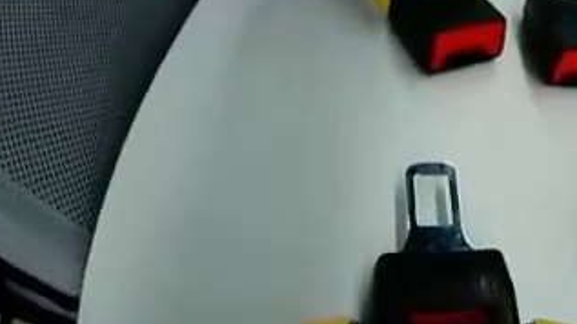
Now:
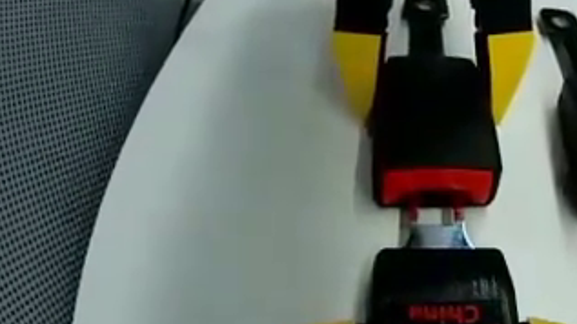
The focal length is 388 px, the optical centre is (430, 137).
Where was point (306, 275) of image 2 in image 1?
[330, 121]
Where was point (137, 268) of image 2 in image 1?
[180, 134]
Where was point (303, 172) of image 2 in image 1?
[326, 57]
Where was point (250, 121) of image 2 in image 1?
[281, 28]
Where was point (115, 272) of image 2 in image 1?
[158, 141]
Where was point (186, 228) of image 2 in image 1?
[228, 100]
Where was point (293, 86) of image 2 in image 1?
[315, 6]
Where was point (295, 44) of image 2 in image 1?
out of view
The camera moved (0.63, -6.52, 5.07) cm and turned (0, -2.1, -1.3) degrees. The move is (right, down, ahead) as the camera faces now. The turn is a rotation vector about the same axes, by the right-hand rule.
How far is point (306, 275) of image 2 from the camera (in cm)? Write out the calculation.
Match in image 1: (330, 121)
Lens distortion: too large to triangulate
Estimated depth: about 14.4 cm
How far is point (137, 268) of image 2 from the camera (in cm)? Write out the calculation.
Match in image 1: (180, 134)
Lens distortion: too large to triangulate
Estimated depth: about 13.4 cm
